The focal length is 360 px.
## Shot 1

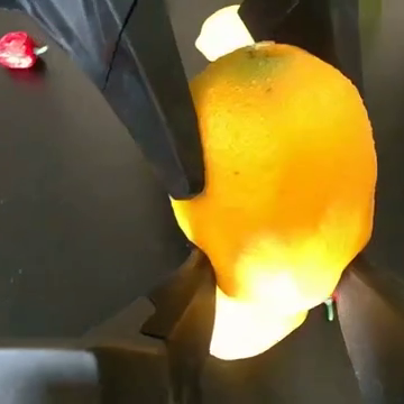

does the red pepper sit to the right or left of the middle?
left

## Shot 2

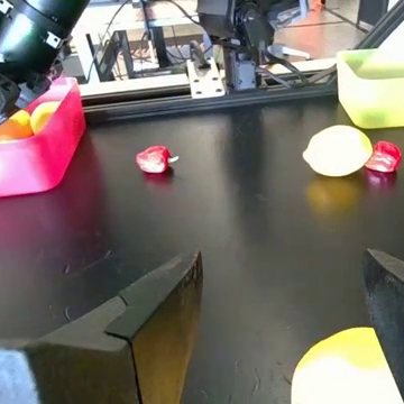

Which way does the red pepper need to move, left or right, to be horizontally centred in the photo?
left

